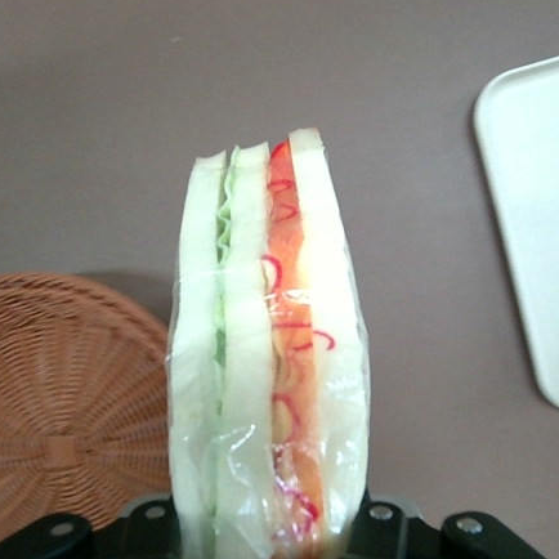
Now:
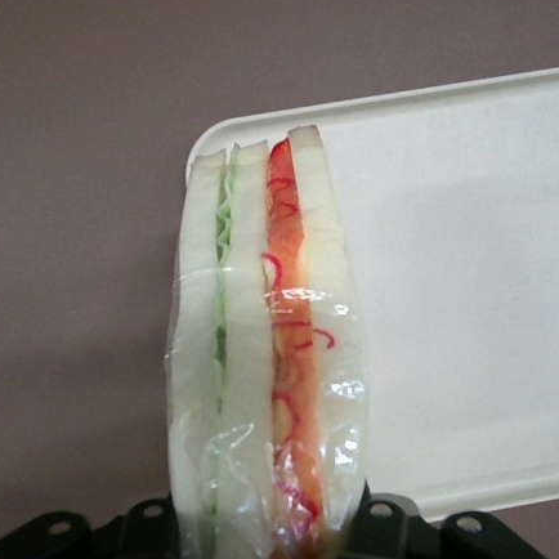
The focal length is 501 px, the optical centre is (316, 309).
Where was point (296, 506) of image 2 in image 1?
moved
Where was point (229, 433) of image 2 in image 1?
moved
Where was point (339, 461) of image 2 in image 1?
moved
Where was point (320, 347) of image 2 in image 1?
moved
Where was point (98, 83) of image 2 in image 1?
[399, 54]
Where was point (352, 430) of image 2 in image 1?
moved
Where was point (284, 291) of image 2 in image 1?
moved
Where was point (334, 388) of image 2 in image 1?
moved
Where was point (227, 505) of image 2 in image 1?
moved
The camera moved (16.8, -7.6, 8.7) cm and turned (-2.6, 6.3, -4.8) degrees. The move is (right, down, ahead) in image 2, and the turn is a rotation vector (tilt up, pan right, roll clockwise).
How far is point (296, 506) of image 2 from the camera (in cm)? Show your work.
Same point in image 1: it moved, so can't triangulate
Estimated depth ≈ 10.7 cm
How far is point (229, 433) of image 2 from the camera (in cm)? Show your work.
Same point in image 1: it moved, so can't triangulate
Estimated depth ≈ 11.3 cm
